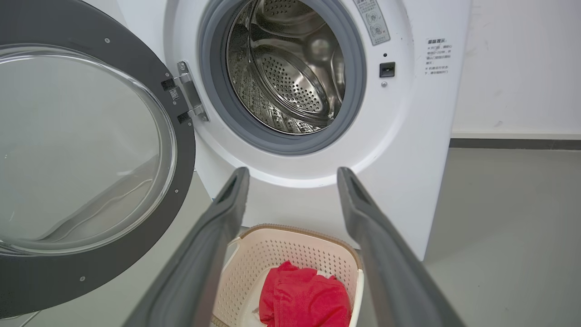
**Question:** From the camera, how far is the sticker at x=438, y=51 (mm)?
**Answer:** 301 millimetres.

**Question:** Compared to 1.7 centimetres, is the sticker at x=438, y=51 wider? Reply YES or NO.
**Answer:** YES

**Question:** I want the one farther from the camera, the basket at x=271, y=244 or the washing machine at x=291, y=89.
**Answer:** The washing machine is the more distant one.

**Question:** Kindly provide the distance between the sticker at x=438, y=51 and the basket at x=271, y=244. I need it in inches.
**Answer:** That's roughly 21 inches.

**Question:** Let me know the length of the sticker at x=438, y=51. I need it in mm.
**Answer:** Probably 47 millimetres.

